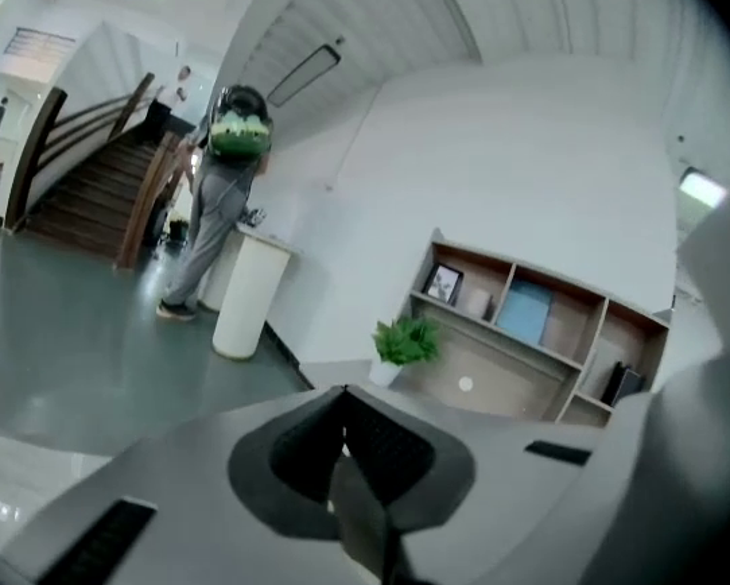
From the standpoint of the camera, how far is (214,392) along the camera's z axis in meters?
0.709

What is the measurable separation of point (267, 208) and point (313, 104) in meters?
1.446

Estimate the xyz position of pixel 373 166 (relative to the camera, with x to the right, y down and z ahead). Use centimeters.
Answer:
(7.1, -80.3, 117.2)

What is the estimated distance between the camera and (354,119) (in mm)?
1432

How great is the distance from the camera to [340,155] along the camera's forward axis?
142.4 cm

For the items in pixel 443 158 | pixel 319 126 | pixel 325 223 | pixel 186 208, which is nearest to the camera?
pixel 443 158

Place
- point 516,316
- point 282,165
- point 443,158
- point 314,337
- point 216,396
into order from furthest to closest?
point 282,165 > point 314,337 > point 443,158 > point 216,396 > point 516,316

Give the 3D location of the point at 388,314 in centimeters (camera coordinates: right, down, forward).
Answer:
(10.8, 10.2, 93.0)

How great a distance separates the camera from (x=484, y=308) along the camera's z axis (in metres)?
0.612

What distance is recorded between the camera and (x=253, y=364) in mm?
1063

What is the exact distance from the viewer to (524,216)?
25.59 inches

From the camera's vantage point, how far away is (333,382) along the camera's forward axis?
54.3cm

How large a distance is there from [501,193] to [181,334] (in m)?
1.780

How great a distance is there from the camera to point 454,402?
26.32 inches

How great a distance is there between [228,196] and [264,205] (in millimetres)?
1379

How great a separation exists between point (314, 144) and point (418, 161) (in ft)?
4.493

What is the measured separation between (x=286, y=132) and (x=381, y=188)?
2644 mm

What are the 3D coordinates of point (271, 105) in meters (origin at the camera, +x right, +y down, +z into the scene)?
(-1.193, -2.538, 1.949)

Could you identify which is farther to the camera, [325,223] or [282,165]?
[282,165]

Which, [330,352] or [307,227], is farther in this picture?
[307,227]

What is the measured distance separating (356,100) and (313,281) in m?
1.808

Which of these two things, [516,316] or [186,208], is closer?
[516,316]

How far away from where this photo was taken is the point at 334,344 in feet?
3.547
